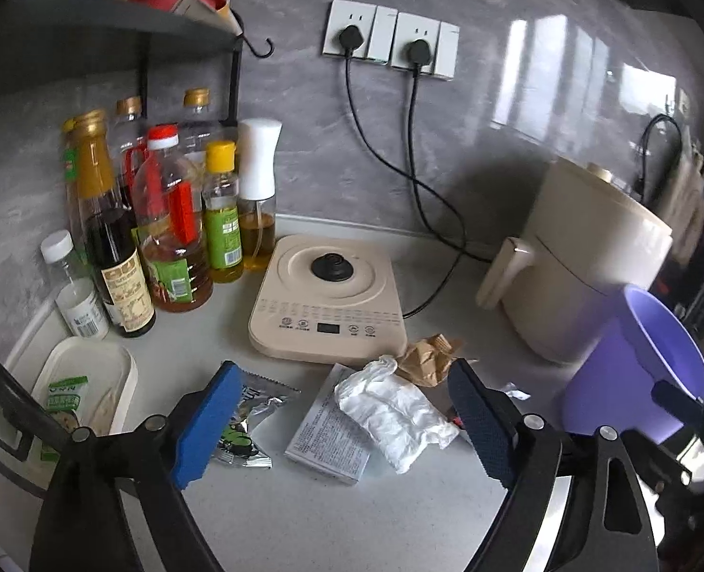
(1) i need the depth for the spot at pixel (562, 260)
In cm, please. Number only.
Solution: 29.8
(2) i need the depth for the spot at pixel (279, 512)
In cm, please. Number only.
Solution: 17.5
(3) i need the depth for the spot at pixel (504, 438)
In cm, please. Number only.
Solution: 6.3
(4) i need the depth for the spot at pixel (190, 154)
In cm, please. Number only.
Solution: 28.3
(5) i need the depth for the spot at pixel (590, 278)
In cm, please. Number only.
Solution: 26.5
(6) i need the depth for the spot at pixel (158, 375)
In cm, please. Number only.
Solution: 24.7
